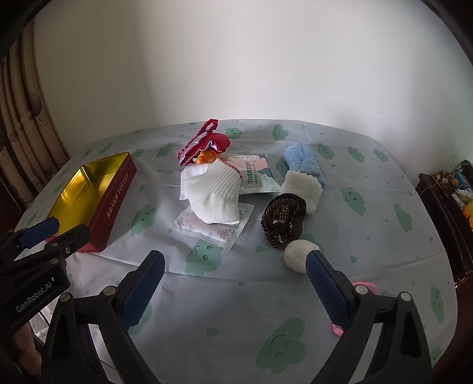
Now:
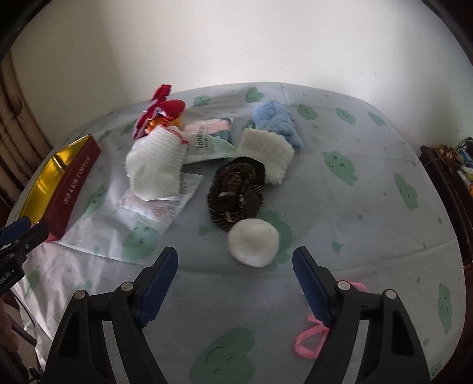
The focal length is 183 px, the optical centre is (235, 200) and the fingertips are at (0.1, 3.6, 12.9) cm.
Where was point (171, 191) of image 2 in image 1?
[234, 217]
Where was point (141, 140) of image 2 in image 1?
[191, 168]
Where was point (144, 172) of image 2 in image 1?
[210, 200]
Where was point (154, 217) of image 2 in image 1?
[219, 237]
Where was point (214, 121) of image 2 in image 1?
[254, 157]
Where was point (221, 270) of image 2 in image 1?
[276, 278]
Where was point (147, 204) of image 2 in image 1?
[208, 226]
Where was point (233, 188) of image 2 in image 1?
[283, 217]
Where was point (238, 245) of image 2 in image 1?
[294, 259]
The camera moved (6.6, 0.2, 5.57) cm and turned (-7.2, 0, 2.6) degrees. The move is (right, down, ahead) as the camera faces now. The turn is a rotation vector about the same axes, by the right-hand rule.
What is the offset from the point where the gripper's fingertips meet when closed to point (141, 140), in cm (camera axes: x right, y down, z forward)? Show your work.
Same point in image 1: (191, 168)
Lens distortion: too large to triangulate
Depth by eye ≈ 24.6 cm
Right of the camera ≈ -14.6 cm
Down from the camera ≈ -9.2 cm
Offset = (right, down, depth) - fingertips = (-14.6, -9.2, 24.6) - (0.1, 3.6, 12.9) = (-14.7, -12.8, 11.7) cm
Would closing now pinch that exact spot? no
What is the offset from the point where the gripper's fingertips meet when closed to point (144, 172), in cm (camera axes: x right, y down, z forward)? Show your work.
Same point in image 1: (210, 200)
Lens distortion: too large to triangulate
Depth by eye ≈ 17.9 cm
Right of the camera ≈ -9.9 cm
Down from the camera ≈ -3.0 cm
Offset = (right, down, depth) - fingertips = (-9.9, -3.0, 17.9) - (0.1, 3.6, 12.9) = (-10.0, -6.6, 5.0) cm
Would closing now pinch that exact spot? no
